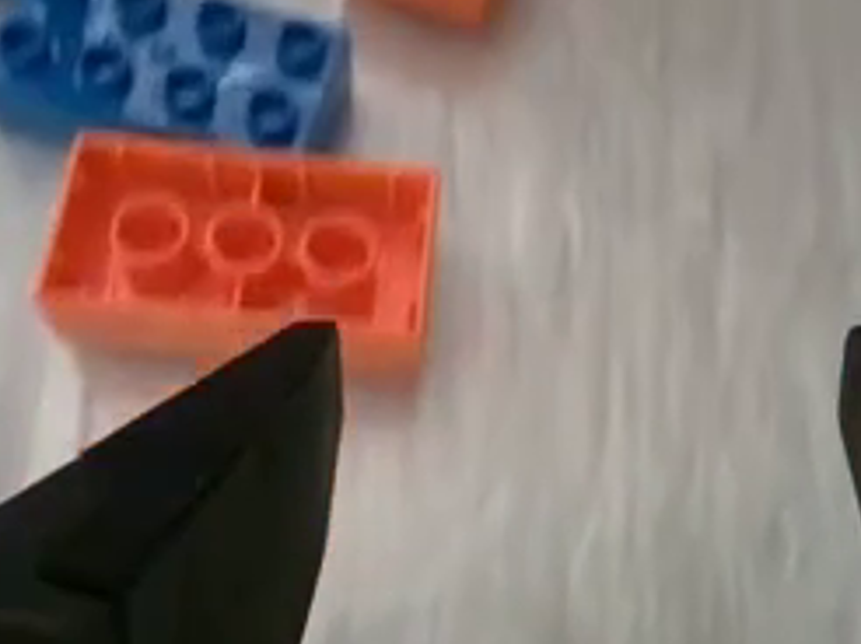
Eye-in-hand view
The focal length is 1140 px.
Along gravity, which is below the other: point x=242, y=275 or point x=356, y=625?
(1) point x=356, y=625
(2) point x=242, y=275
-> 1
